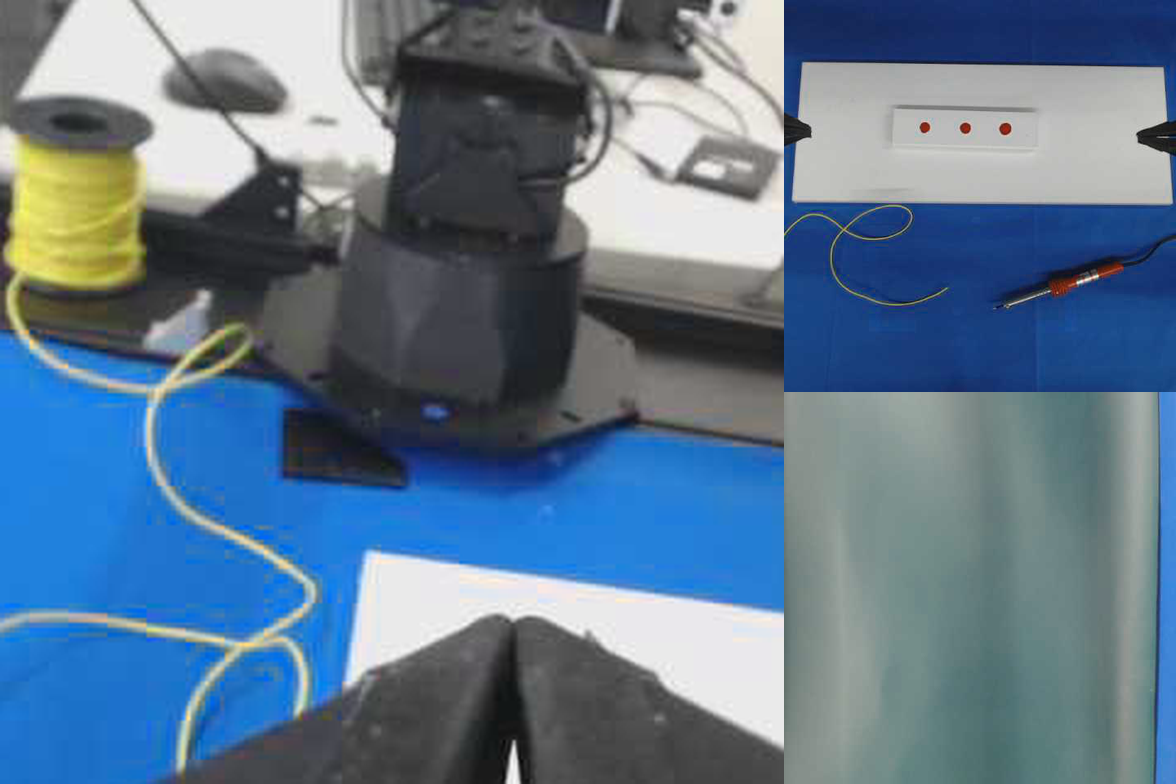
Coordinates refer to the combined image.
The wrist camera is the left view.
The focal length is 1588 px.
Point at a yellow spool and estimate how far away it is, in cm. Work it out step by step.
Position in the image: (81, 196)
Edges: (74, 294), (81, 96)
Apparent size = √((81 − 74)² + (294 − 96)²) = 198 px
Physical size ≈ 9.7 cm
Depth = focal length × physical size ÷ apparent size = 1588 × 9.7 ÷ 198 = 77.8 cm
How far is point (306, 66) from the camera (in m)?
1.311
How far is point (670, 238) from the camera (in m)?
1.096
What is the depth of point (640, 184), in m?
1.189
